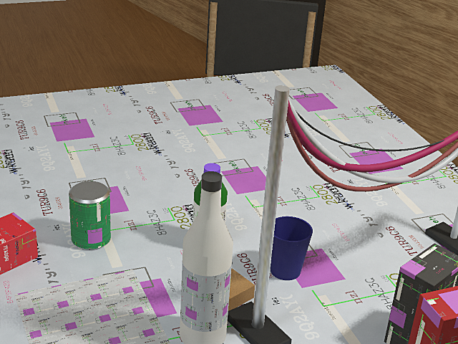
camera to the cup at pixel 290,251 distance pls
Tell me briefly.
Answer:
I'd say 1.35 metres.
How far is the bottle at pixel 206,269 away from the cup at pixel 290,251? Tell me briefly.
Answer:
Straight line: 0.25 metres.
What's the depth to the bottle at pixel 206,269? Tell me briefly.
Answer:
Maybe 1.15 metres.
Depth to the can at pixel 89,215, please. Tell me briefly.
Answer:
Approximately 1.40 metres.
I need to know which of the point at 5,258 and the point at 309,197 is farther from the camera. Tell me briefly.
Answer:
The point at 309,197 is deeper.
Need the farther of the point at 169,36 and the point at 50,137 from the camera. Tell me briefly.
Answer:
It would be the point at 169,36.
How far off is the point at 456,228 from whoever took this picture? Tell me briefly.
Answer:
It's 1.51 metres away.
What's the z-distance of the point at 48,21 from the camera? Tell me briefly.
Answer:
It's about 4.98 metres away.
